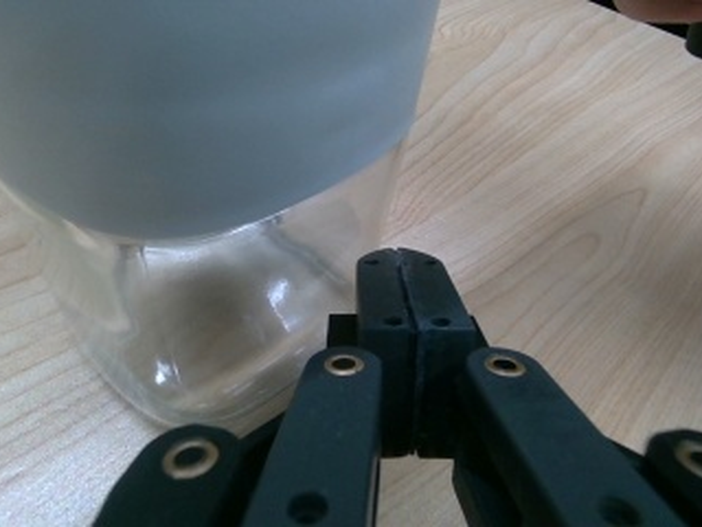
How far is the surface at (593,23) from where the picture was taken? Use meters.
about 0.360 meters

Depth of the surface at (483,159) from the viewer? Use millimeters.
about 214 millimeters

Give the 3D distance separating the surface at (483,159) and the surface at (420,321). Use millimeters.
about 155 millimeters

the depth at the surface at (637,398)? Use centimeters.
about 14.0 centimeters

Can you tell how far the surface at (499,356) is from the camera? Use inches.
about 2.8 inches

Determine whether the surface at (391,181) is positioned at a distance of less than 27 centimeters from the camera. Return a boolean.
true

